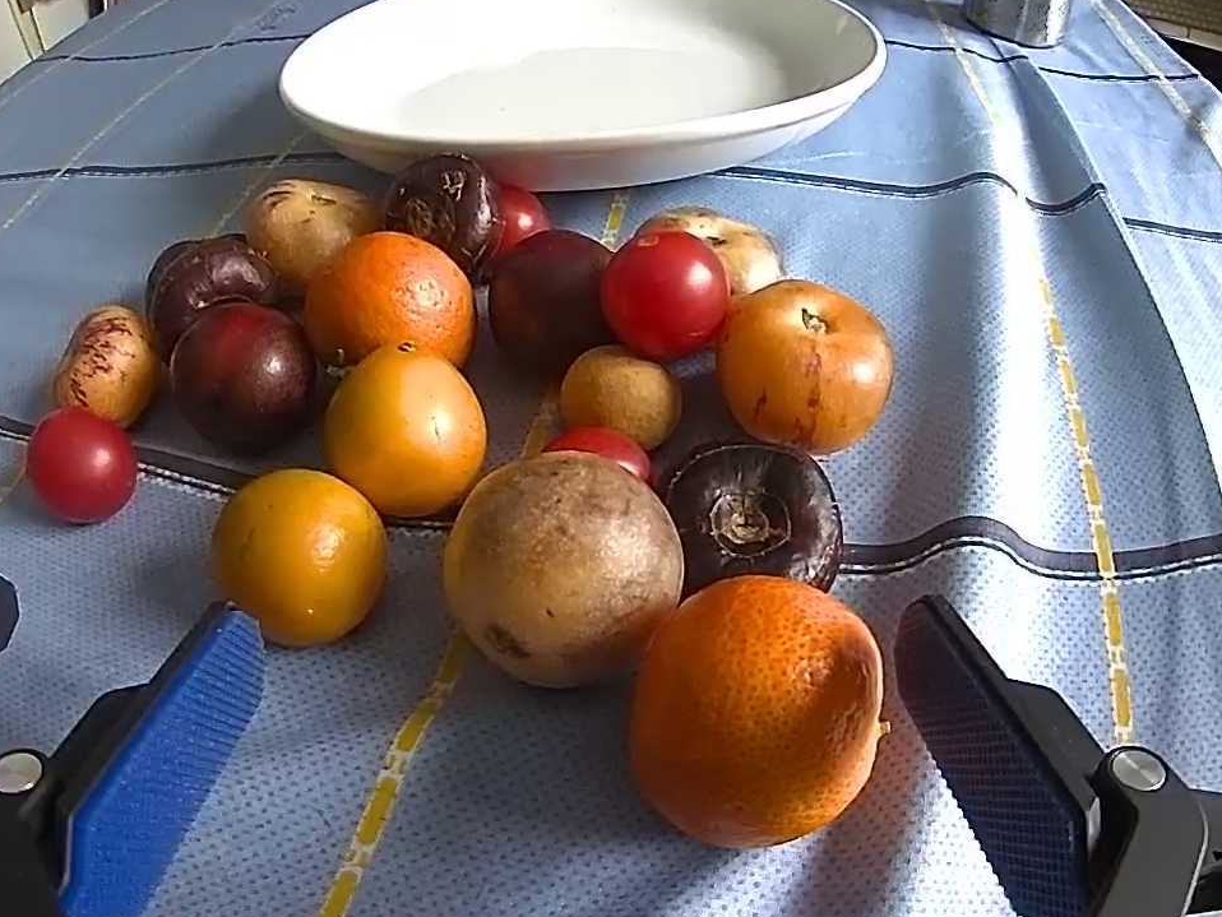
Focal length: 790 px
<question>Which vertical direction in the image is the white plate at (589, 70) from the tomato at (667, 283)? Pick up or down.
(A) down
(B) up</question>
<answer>B</answer>
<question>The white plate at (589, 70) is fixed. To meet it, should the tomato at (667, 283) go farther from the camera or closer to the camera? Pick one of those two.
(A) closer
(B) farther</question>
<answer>B</answer>
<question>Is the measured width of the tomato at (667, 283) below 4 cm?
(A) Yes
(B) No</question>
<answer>A</answer>
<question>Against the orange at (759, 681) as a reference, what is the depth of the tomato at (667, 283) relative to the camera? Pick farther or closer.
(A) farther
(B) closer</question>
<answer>A</answer>
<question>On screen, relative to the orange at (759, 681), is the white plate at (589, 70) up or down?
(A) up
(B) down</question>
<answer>A</answer>
